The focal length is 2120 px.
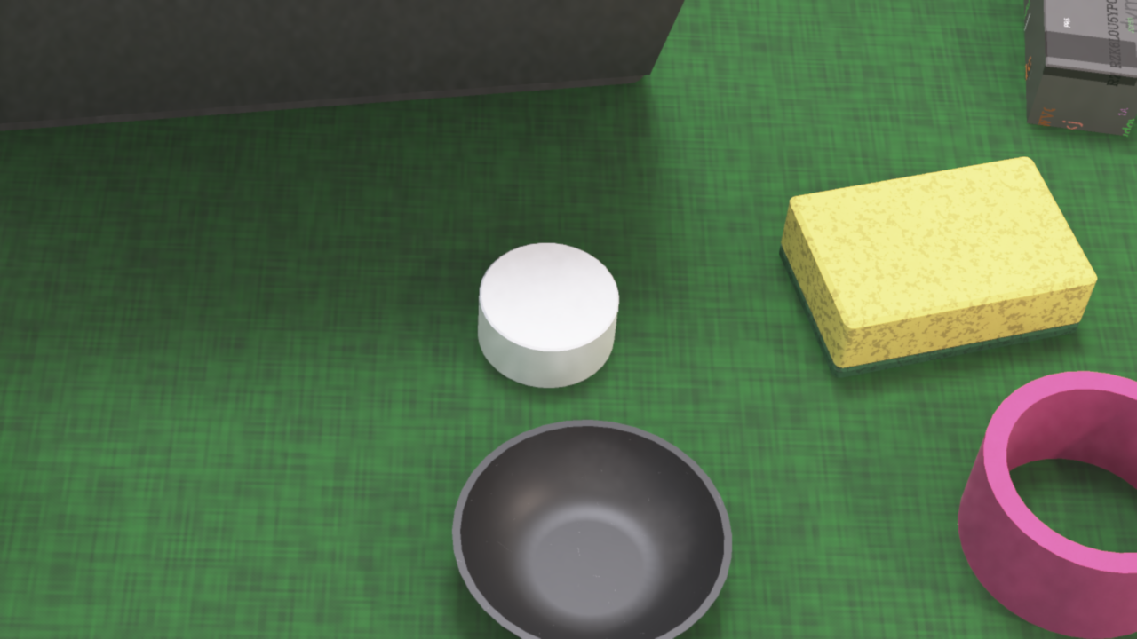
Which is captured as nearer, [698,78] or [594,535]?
[594,535]

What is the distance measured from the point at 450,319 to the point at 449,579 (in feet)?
0.420

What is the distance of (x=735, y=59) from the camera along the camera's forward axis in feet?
3.293

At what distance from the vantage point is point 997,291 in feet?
2.873

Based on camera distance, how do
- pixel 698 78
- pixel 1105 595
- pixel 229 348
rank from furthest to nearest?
pixel 698 78, pixel 229 348, pixel 1105 595

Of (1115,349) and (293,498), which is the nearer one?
(293,498)

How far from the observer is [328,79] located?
0.936m

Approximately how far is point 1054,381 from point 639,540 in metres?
0.175

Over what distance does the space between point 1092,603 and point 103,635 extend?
1.219 feet

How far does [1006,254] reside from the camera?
2.916 feet

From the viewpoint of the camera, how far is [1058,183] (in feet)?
3.171

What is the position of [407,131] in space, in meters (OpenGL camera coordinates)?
(-0.073, 0.085, -0.962)

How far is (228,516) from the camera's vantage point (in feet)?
2.716

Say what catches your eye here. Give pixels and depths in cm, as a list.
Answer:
- sponge (934,266): 88.2 cm

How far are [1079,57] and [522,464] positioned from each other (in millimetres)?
335

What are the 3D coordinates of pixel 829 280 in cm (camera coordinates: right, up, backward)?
(10.8, 1.6, -87.5)

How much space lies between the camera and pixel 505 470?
32.44 inches

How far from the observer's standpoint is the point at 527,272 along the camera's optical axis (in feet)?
2.885
